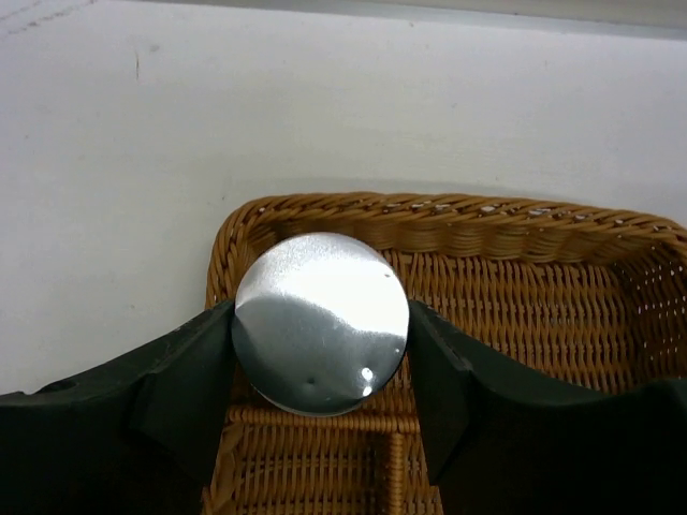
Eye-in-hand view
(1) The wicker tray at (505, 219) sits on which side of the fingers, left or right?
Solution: right
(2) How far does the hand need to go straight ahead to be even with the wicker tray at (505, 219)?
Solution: roughly 9.6cm
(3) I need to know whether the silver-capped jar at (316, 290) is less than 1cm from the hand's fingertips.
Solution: no
